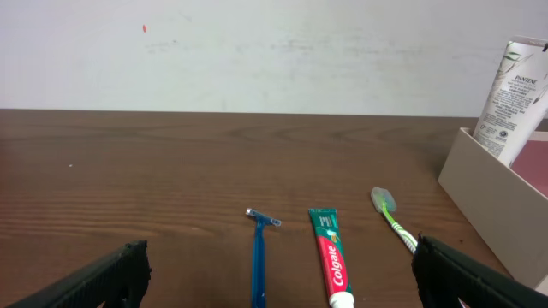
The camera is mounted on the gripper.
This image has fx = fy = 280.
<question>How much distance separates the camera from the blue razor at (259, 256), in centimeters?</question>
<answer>approximately 29.5 cm</answer>
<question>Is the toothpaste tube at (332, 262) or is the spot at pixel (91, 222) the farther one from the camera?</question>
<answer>the spot at pixel (91, 222)</answer>
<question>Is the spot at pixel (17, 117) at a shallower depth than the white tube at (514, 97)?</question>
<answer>no</answer>
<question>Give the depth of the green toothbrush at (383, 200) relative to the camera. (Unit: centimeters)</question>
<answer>approximately 36.6 cm</answer>
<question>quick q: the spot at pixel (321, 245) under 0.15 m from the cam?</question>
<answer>no</answer>
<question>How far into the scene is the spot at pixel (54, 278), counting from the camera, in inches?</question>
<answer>approximately 10.3 in</answer>
